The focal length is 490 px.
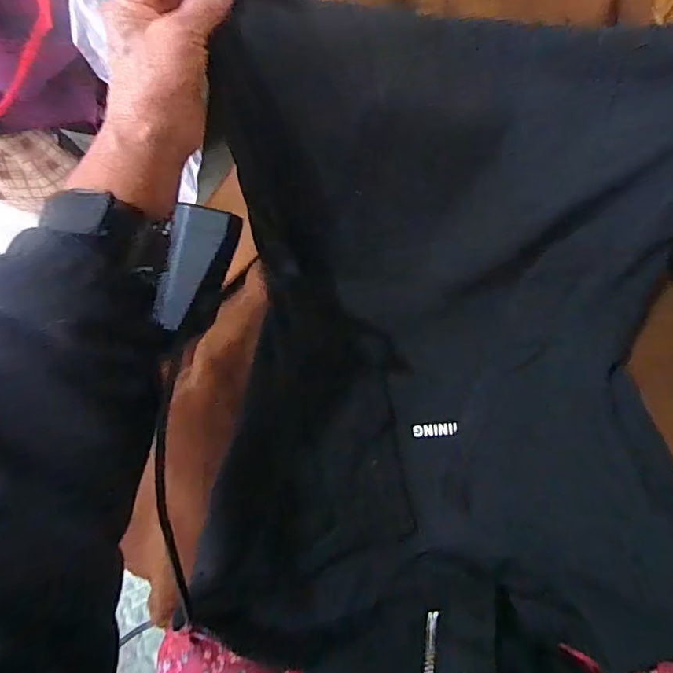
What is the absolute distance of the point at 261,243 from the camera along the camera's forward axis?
350 millimetres

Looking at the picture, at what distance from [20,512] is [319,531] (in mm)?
205

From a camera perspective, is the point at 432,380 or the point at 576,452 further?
the point at 432,380

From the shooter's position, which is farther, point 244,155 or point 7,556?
point 244,155

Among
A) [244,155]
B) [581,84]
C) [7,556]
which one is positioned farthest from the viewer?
[581,84]

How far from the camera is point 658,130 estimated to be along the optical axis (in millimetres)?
345

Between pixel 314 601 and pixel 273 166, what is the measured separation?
0.30 meters

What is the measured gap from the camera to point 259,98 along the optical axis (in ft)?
1.02

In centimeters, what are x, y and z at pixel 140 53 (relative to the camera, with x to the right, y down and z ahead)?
(-10.6, -15.5, 25.1)

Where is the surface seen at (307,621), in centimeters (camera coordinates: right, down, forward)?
(-1.6, 18.2, 36.5)

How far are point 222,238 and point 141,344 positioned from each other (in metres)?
0.07

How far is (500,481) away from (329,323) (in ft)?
0.61

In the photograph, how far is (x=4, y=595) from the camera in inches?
8.30

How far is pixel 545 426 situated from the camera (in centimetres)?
39.5

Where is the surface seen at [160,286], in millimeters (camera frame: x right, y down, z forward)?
(-91, -30, 266)

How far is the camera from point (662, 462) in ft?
1.15

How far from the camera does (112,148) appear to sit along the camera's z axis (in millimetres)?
252

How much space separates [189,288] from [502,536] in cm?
30.1

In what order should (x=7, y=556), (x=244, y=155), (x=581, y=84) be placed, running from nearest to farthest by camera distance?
(x=7, y=556)
(x=244, y=155)
(x=581, y=84)

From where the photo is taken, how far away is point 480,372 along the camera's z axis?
422 mm

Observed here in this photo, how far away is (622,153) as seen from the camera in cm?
36.2

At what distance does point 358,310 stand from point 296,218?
0.302 feet

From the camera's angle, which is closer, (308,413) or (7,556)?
(7,556)
